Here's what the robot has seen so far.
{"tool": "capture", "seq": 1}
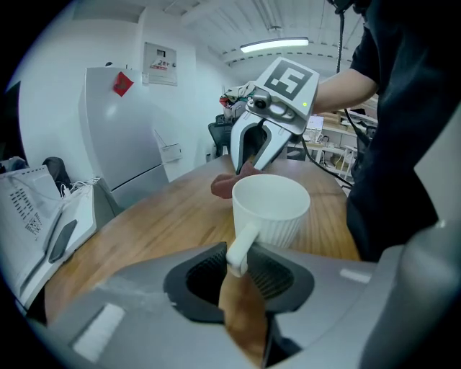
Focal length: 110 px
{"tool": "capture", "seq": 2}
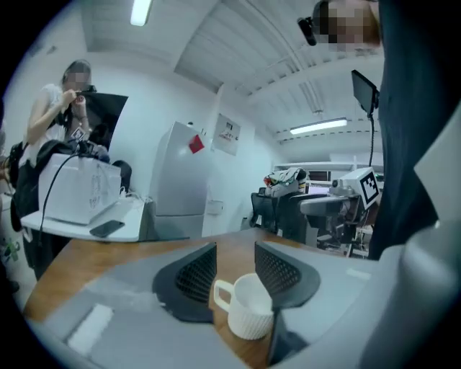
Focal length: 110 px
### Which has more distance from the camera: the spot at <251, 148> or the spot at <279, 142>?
the spot at <279, 142>

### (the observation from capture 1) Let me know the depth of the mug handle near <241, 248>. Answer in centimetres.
9.0 cm

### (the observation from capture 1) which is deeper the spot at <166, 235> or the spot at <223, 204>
the spot at <223, 204>

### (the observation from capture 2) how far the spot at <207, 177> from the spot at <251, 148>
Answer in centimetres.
125.0 cm

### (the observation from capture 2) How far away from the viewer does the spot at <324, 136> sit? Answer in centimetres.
204.6 cm

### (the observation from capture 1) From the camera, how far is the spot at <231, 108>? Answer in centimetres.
73.0 cm

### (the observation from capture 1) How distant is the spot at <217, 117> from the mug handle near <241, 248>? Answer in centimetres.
164.4 cm

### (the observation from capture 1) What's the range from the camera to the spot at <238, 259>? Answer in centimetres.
8.4 cm

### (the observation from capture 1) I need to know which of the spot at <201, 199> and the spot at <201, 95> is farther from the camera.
the spot at <201, 95>

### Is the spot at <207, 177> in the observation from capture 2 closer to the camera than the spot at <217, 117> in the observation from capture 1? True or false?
true

